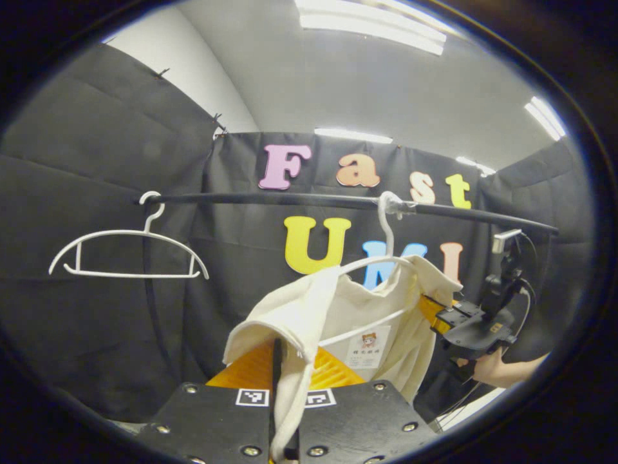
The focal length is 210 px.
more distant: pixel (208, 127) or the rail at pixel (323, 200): pixel (208, 127)
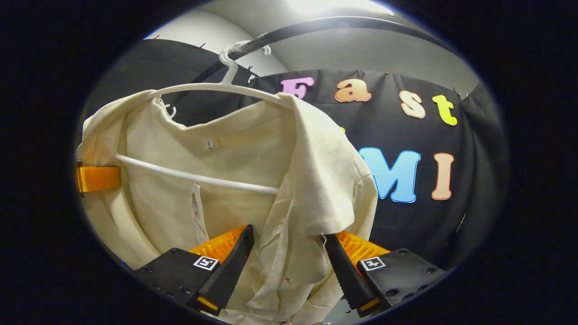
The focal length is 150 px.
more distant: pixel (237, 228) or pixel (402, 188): pixel (402, 188)
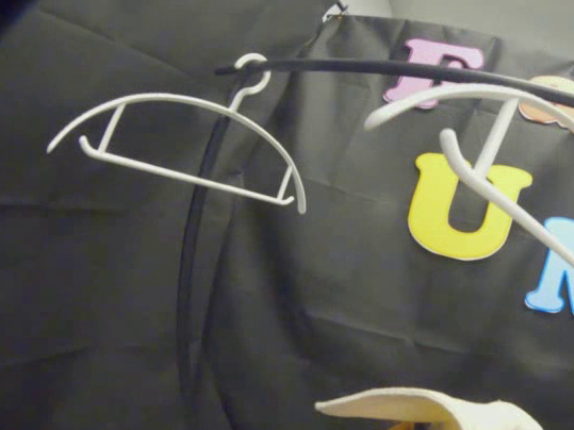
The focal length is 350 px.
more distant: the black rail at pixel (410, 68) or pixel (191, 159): pixel (191, 159)
